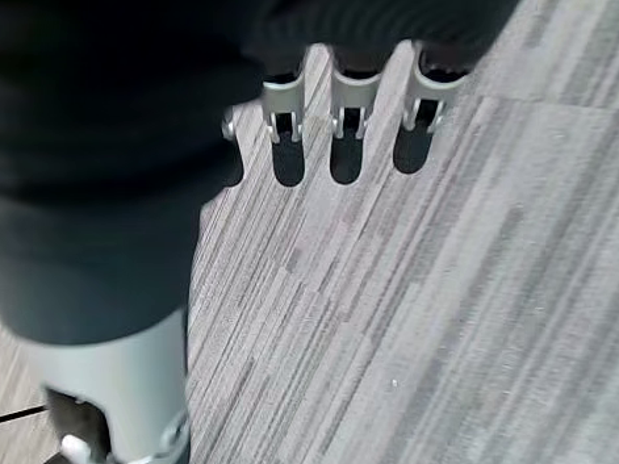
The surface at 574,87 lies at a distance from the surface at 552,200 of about 5.2 inches.
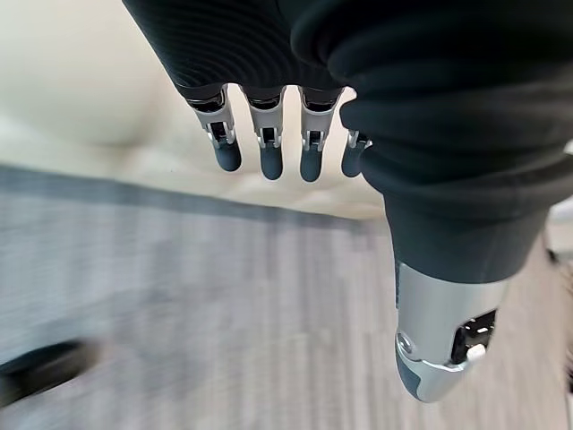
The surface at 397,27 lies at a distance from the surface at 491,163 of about 1.2 inches.
